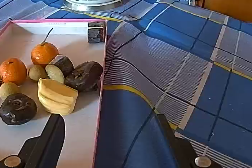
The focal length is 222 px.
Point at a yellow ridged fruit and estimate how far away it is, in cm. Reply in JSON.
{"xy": [56, 96], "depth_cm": 23.9}
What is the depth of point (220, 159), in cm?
20.4
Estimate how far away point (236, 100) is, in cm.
27.3
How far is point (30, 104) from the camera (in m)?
0.233
